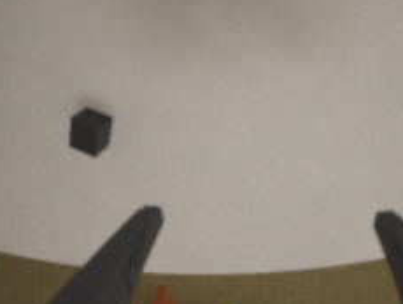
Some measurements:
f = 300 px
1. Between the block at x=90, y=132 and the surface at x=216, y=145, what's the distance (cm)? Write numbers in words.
nine centimetres
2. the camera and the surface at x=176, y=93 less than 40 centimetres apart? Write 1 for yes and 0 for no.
1
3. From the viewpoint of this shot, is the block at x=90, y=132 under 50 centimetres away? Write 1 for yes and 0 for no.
1
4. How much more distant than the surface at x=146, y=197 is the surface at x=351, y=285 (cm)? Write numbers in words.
ninety-three centimetres
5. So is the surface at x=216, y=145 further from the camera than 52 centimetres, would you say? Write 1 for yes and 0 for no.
0
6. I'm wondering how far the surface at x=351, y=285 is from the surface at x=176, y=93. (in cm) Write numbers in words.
one hundred thirty-seven centimetres
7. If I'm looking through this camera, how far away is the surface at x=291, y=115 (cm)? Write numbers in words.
twenty centimetres
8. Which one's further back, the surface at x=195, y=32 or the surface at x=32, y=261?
the surface at x=32, y=261
